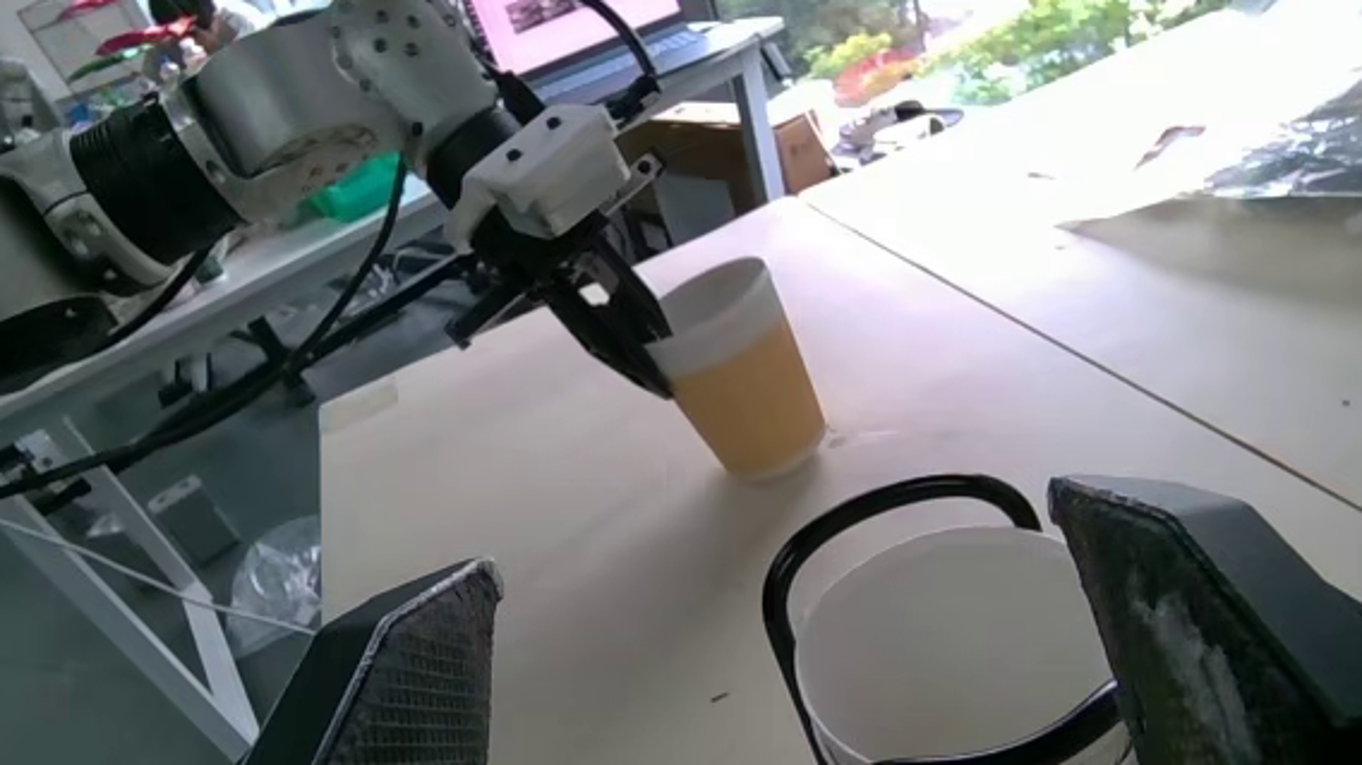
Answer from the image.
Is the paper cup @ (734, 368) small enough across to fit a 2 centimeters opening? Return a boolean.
false
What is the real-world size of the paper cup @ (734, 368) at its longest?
9.8 centimeters
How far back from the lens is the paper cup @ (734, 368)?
41.4 centimeters
